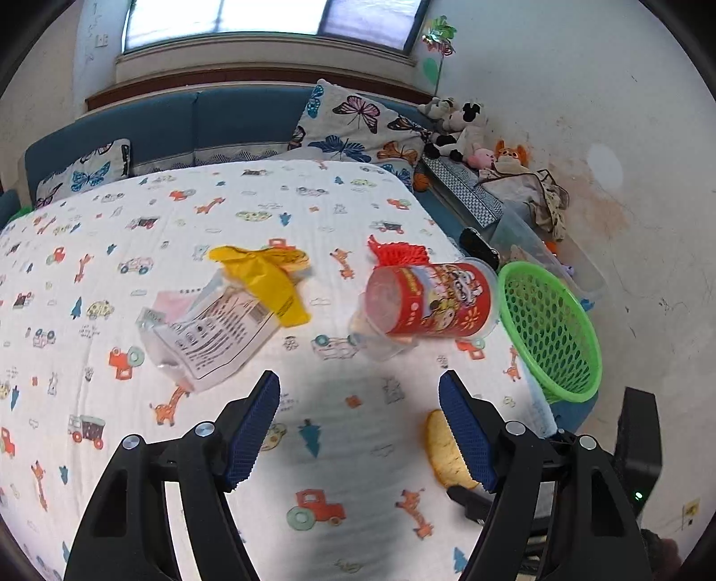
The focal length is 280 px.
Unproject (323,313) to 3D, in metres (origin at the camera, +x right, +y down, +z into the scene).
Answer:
(-0.035, 0.009, 0.279)

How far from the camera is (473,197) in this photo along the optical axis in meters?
1.002

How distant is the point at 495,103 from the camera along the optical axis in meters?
0.950

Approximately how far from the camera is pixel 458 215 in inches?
43.86

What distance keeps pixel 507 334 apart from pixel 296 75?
57.69 inches

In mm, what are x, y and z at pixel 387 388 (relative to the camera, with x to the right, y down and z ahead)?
(28, 77, 246)

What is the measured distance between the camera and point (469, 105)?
0.957 metres

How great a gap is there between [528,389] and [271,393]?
1.006ft

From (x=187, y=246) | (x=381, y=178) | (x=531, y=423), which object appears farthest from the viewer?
(x=381, y=178)

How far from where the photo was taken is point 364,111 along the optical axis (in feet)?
3.121

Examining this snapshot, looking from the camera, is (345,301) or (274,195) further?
(274,195)

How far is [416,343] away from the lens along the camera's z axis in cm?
28.4

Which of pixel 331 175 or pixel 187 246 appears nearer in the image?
pixel 187 246

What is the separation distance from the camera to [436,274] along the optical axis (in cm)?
22.6

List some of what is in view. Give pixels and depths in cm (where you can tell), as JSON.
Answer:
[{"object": "green mesh basket", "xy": [551, 331]}, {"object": "clear plastic lid", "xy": [376, 344]}, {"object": "clear plastic package", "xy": [210, 335]}, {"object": "clear bin", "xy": [537, 250]}, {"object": "red printed cup", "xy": [434, 300], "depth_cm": 21.5}, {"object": "yellow wrapper", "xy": [269, 277], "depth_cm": 21.7}]

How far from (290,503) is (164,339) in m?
0.154

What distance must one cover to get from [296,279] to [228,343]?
0.118m

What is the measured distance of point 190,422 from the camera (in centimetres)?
18.0
